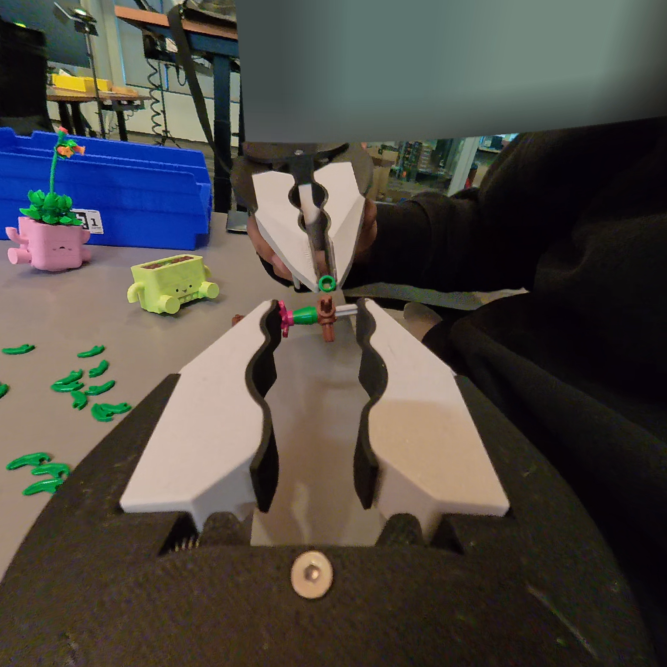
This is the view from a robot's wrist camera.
Question: Is the spot at pixel 403,245 less than 27 centimetres away from where the picture was taken?
Answer: no

Question: Is the spot at pixel 514,224 less than 10 centimetres away from where the picture was taken?
Answer: no

Question: Is the spot at pixel 65,37 less than 300 centimetres away from where the picture was taken?
Answer: no

Question: Is the spot at pixel 53,276 less than 16 centimetres away from where the picture was taken?
Answer: no

Question: Is the spot at pixel 344,413 less than 60 centimetres away from where the picture was taken?
Answer: yes

Question: Is the spot at pixel 157,270 less than 60 centimetres away from where the picture was taken?
Answer: yes

Question: what is distance of the spot at pixel 124,254 to the camera
Measure in cm.
Answer: 43.9 centimetres

Question: Now find how far the spot at pixel 53,276 is from the spot at pixel 403,245. Measure in cm.
Answer: 37.1 centimetres

